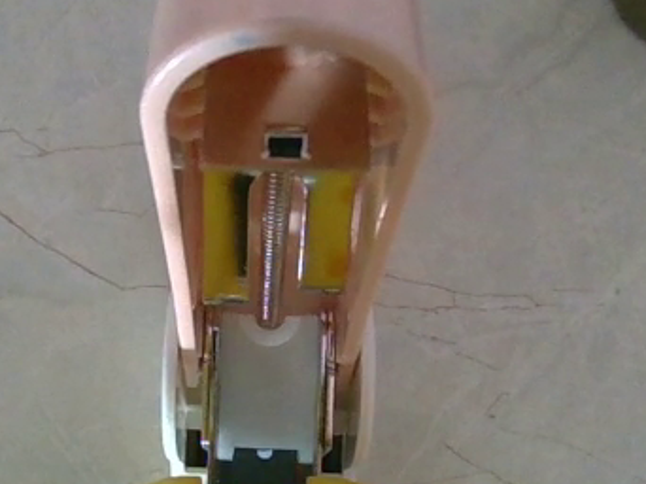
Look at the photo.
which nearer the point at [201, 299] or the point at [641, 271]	The point at [201, 299].
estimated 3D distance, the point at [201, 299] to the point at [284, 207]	1.5 cm.
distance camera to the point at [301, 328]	9.0 cm.
